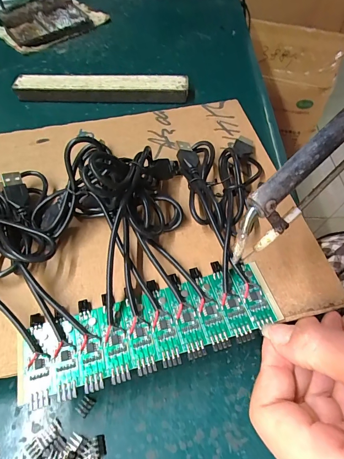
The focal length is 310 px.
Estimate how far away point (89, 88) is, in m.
0.34
